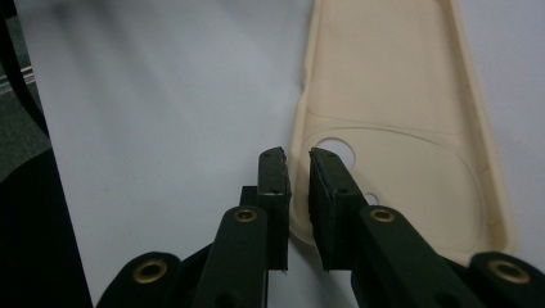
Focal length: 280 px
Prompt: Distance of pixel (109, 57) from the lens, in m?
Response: 0.153 meters

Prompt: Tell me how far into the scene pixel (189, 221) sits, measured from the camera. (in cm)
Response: 10.5 centimeters

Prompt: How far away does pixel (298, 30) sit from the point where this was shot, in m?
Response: 0.163 meters

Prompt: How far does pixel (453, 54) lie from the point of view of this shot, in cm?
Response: 14.2 centimeters

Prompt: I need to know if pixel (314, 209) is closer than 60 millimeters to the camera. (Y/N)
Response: N

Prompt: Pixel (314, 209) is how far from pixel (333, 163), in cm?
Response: 1.5 centimeters

